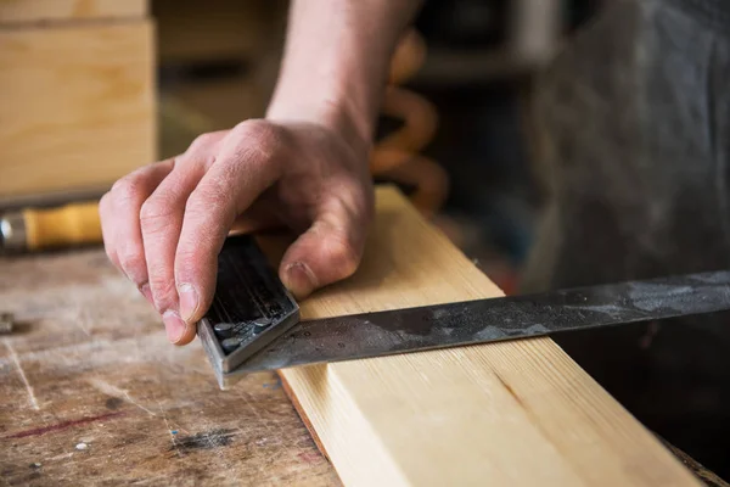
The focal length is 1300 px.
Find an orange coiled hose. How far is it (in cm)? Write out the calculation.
Position in the image: (411, 133)
Edges: (402, 40), (424, 213)
Size in the image = √((424 - 402)² + (213 - 40)²) = 174 px
Physical size ≈ 9.5 cm
Depth = focal length × physical size / size in the image = 1300 × 9.5 / 174 = 71.0 cm
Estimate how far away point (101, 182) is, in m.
0.377
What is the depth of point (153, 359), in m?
0.273
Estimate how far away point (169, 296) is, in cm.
24.8
